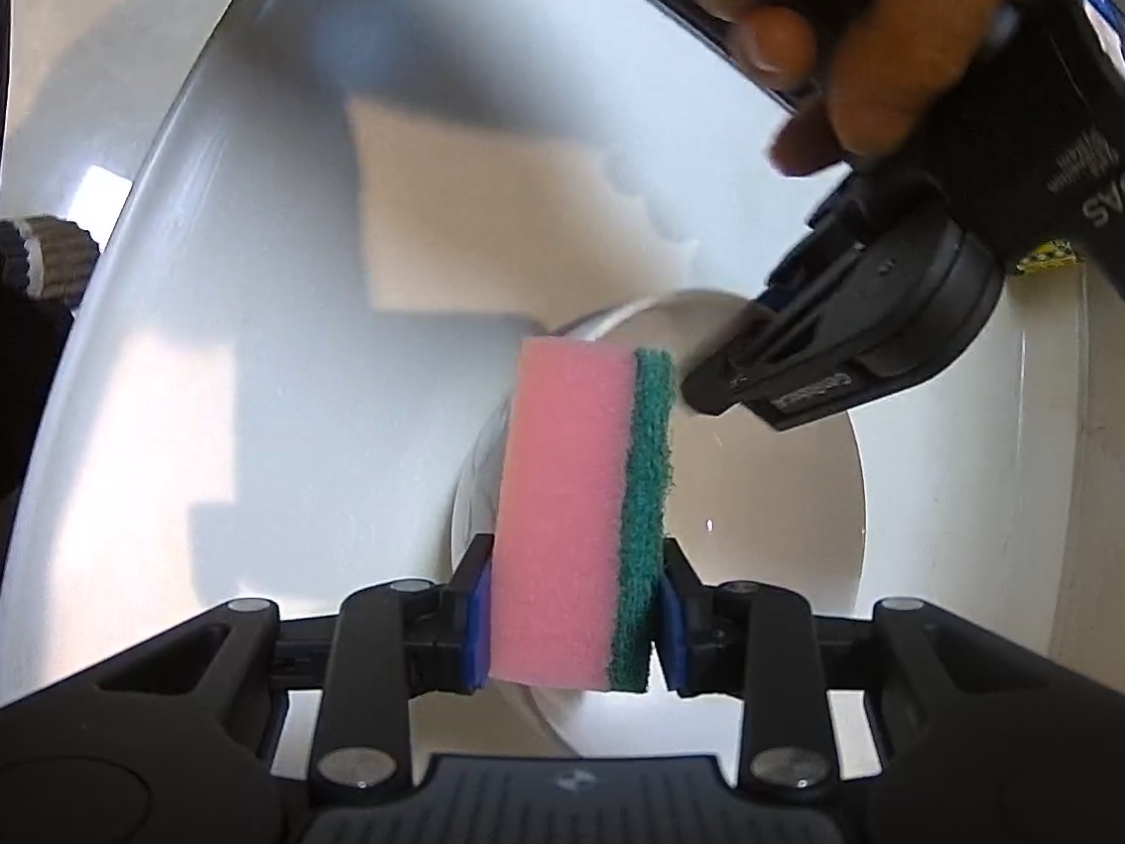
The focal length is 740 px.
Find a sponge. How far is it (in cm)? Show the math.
Location: (575, 562)
Edges: (499, 506), (661, 524)
Apparent size = √((661 − 499)² + (524 − 506)²) = 163 px
Physical size ≈ 2.8 cm
Depth = focal length × physical size ÷ apparent size = 740 × 2.8 ÷ 163 = 12.7 cm
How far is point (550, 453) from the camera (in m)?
0.129
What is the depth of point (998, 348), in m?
0.491
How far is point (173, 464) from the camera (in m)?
0.203
